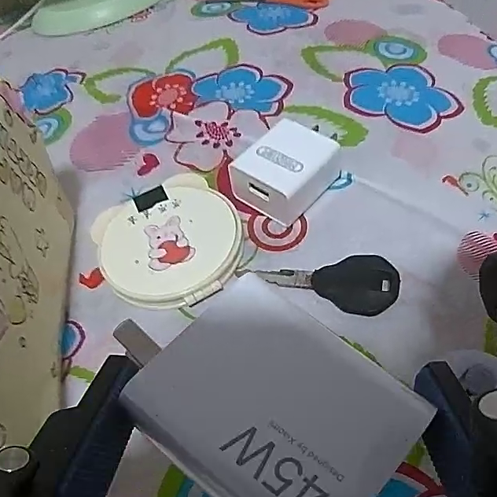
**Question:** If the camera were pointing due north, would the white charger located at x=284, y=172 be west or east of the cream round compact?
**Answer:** east

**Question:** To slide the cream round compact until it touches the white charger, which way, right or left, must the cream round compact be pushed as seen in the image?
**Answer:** right

